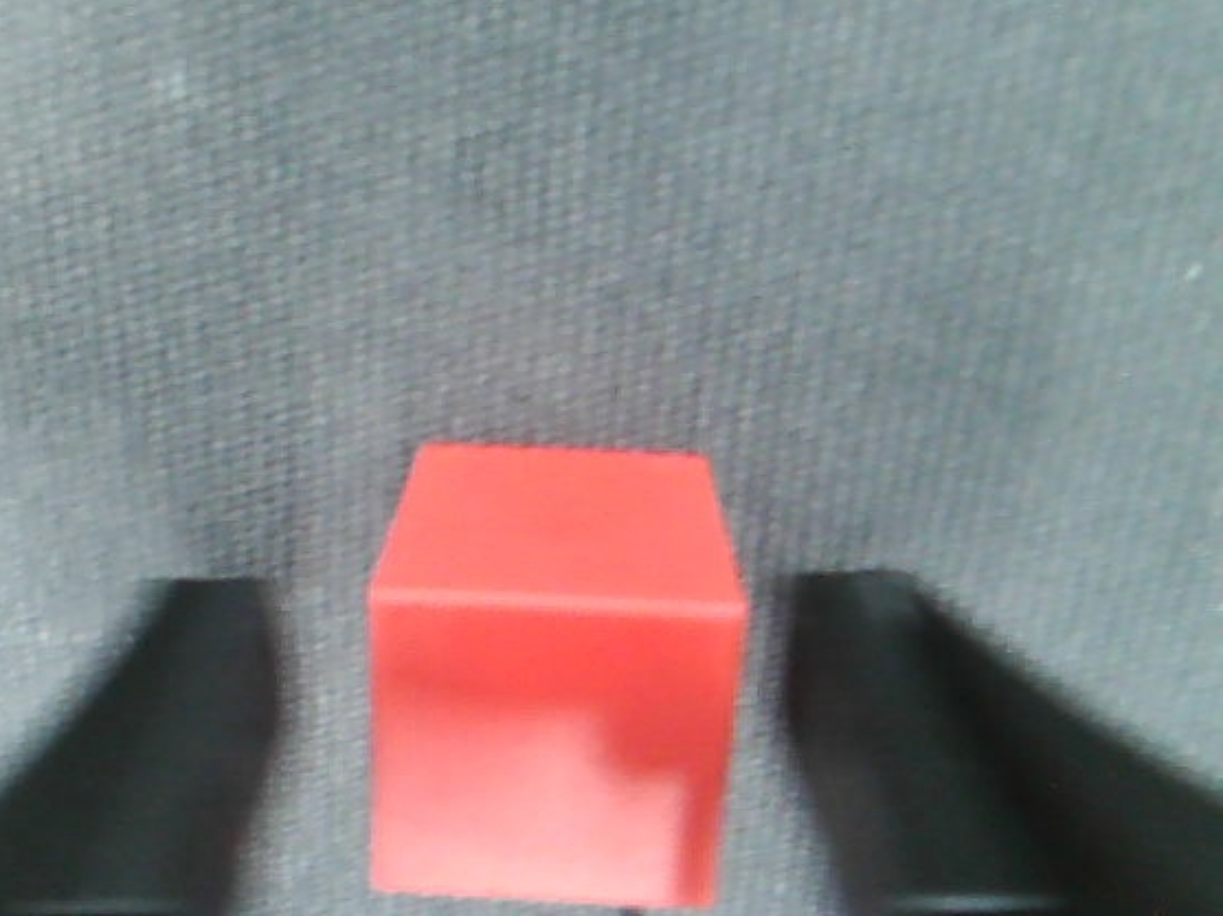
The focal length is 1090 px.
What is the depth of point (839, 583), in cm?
11.0
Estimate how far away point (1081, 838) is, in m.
0.07
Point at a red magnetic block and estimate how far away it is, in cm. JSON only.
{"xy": [556, 598], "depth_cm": 9.7}
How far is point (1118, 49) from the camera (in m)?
0.11
